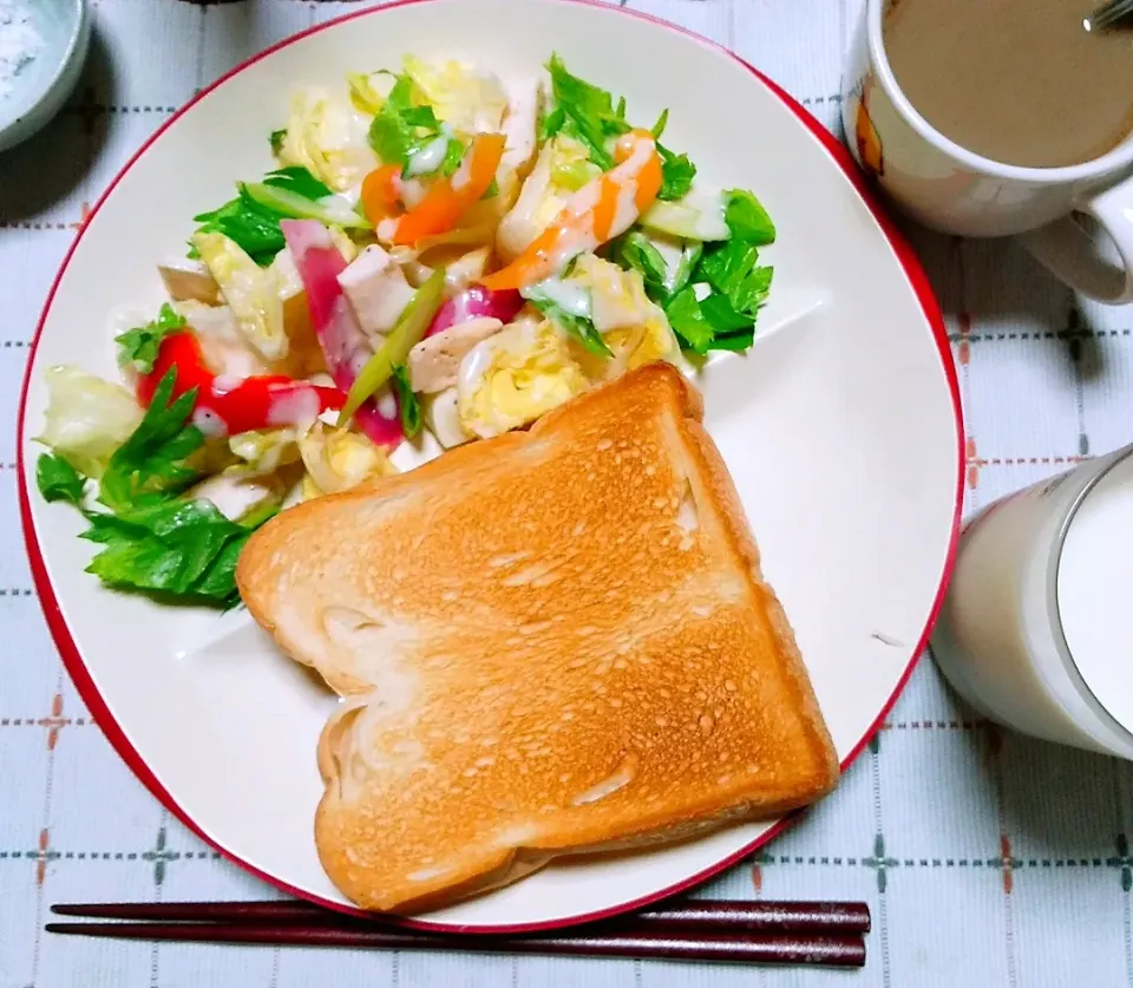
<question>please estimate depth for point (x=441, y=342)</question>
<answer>~42.3 centimeters</answer>
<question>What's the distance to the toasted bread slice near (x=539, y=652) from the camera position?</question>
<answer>~42.3 centimeters</answer>
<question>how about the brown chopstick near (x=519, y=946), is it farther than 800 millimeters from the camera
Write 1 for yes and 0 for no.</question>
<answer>0</answer>
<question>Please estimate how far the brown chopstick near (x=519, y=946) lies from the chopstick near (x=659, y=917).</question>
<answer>~3.8 centimeters</answer>
